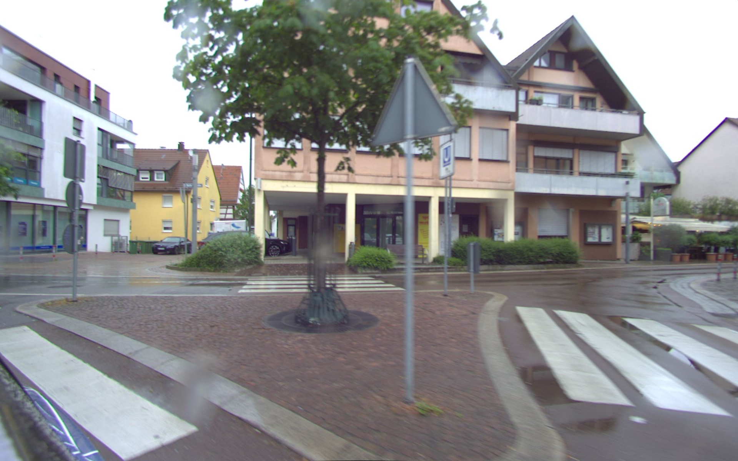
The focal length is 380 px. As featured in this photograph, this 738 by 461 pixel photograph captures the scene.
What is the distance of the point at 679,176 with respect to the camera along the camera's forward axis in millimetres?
35274

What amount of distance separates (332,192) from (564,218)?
47.8ft

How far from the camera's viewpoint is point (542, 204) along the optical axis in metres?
22.2

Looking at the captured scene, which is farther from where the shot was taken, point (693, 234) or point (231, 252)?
point (693, 234)

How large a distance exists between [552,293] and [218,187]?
187 ft

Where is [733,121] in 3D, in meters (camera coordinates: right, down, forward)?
(30.30, -8.53, 31.38)

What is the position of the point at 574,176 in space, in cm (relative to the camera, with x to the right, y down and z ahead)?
(1158, -280, 2100)

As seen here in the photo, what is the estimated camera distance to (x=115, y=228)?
32.4 meters

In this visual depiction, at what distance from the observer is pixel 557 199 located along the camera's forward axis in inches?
882

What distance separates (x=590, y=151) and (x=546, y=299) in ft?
59.6

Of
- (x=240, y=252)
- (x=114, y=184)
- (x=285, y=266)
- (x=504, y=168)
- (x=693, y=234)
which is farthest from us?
(x=114, y=184)

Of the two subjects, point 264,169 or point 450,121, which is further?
point 264,169

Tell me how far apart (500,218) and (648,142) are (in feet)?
77.8

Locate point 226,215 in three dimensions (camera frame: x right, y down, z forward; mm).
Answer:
(-20467, -2044, 57245)

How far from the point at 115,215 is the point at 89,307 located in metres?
29.8

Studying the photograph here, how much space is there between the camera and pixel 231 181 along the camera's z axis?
60269 millimetres

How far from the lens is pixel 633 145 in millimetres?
36477

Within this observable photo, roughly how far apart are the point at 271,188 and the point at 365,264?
5.19 meters

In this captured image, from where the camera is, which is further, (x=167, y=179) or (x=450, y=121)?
(x=167, y=179)

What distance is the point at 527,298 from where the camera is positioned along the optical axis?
8.88 m

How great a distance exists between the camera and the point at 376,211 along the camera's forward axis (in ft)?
84.2

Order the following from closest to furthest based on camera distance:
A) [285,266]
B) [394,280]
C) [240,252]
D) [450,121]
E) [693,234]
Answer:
[450,121] → [394,280] → [240,252] → [285,266] → [693,234]

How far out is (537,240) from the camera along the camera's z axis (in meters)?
18.0
